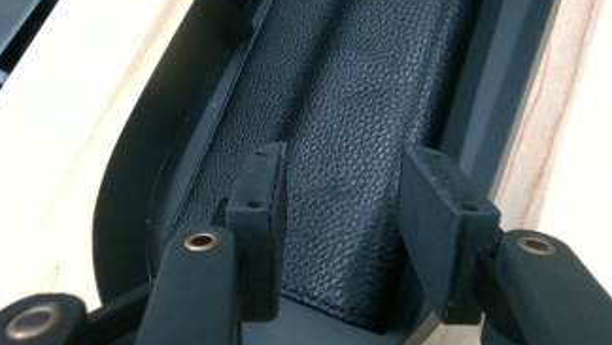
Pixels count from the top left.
Depth estimate for the wallet at (357, 106), please. Answer in centimetres.

The wallet at (357, 106) sits 15.0 centimetres from the camera.

Depth estimate for the tray at (125, 202), please. Answer in centimetres.

The tray at (125, 202) sits 18.2 centimetres from the camera.

Depth estimate for the point at (99, 8), please. Answer in centimetres.

The point at (99, 8) sits 30.5 centimetres from the camera.

Depth estimate for the point at (206, 142), please. Answer in centimetres.

The point at (206, 142) sits 18.3 centimetres from the camera.

Depth estimate for the point at (595, 240), please. Answer in centimetres.

The point at (595, 240) sits 12.3 centimetres from the camera.

Depth estimate for the point at (93, 247), please. Answer in centimetres.

The point at (93, 247) sits 16.2 centimetres from the camera.

How far back from the lens is the point at (110, 147) in centimetres?

From where the picture was taken, the point at (110, 147) is about 23.5 centimetres away.

